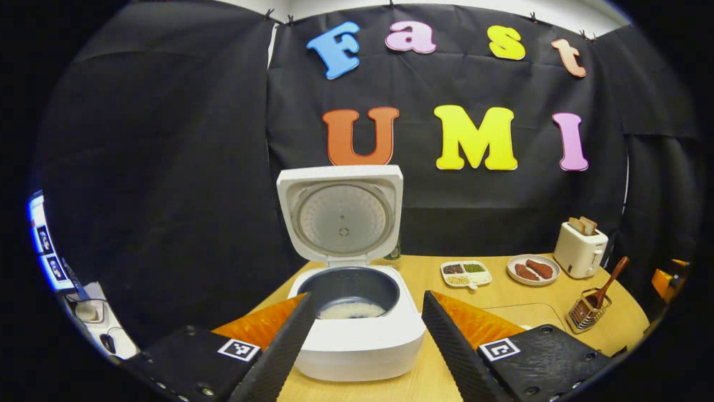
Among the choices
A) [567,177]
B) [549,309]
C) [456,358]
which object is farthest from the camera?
[567,177]

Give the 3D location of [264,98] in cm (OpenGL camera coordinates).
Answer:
(-42.6, 51.5, -86.7)

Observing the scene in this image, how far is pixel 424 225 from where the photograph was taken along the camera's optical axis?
35.46 inches

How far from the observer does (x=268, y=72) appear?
87.1cm

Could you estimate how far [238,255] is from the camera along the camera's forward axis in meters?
0.834

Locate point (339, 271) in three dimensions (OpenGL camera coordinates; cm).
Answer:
(-4.1, -17.7, -48.2)

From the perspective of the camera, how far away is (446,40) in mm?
713

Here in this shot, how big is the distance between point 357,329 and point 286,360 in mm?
209

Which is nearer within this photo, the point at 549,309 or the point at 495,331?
the point at 495,331

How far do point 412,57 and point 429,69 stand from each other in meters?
0.095

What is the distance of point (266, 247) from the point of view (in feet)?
3.142

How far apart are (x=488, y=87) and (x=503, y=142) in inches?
11.08

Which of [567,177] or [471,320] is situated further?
[567,177]

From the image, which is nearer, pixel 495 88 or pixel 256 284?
pixel 495 88

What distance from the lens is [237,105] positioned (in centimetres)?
75.8

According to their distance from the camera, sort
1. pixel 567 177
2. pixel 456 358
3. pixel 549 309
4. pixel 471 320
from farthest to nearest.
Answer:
pixel 567 177
pixel 549 309
pixel 471 320
pixel 456 358

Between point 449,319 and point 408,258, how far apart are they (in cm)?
75.5

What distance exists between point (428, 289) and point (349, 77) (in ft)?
3.197

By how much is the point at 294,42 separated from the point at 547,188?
4.627 ft

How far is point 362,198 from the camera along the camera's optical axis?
1.460ft

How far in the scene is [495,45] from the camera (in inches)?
25.36

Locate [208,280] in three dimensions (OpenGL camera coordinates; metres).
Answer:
(-0.595, -0.356, -0.708)

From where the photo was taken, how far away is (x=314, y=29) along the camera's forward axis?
806mm
